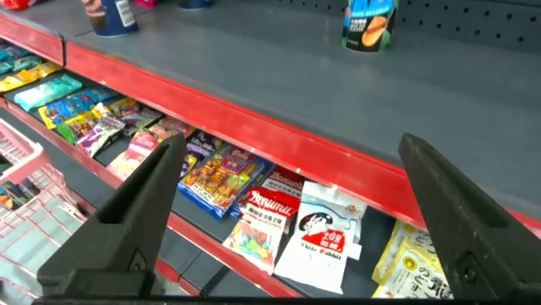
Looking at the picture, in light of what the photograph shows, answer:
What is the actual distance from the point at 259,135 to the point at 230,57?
14.9 centimetres

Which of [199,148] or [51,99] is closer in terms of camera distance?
[199,148]

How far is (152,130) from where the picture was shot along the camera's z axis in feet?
2.863

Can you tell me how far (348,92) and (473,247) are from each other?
0.249 metres

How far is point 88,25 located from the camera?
1.538ft

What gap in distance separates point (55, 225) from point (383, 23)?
1.462m

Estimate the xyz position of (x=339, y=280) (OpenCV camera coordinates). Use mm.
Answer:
(135, 249, 556)

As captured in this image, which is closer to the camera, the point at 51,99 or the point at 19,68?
the point at 51,99

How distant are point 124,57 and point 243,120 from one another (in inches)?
8.52

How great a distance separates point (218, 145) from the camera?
830mm

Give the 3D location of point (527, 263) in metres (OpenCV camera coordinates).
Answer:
(0.062, 0.026, 0.068)

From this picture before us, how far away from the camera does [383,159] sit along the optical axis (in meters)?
0.231

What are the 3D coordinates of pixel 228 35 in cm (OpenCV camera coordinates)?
(-6.8, -18.9, 43.6)

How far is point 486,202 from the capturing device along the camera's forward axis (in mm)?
84

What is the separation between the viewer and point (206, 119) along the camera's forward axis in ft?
1.058

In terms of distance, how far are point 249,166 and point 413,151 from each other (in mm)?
644

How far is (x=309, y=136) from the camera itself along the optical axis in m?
0.257

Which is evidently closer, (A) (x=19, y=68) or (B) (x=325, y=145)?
(B) (x=325, y=145)

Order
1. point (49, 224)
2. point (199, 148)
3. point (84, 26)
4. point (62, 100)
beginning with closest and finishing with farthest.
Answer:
point (84, 26) < point (199, 148) < point (62, 100) < point (49, 224)

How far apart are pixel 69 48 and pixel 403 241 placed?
72.3cm

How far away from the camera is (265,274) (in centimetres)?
58.7

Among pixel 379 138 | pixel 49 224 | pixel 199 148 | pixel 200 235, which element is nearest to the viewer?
pixel 379 138

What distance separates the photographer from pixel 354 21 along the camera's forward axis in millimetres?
355
